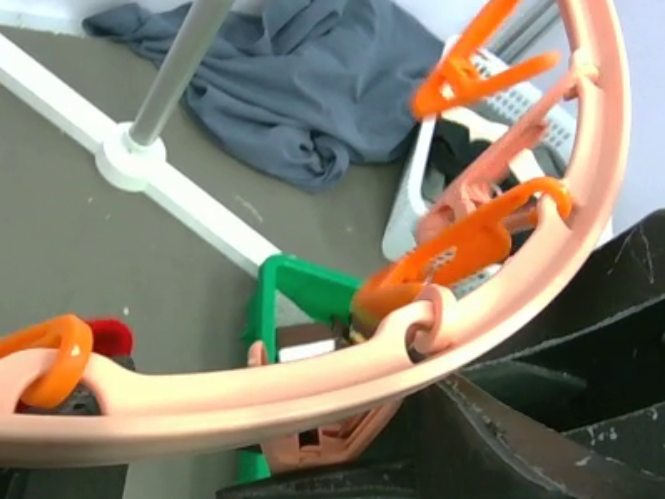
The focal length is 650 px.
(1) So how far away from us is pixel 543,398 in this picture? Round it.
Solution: 16 cm
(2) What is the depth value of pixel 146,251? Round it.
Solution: 55 cm
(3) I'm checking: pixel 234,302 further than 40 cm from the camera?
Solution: Yes
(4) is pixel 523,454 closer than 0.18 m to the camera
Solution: Yes
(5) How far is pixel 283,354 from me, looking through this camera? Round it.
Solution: 51 cm
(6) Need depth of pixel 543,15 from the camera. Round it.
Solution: 93 cm
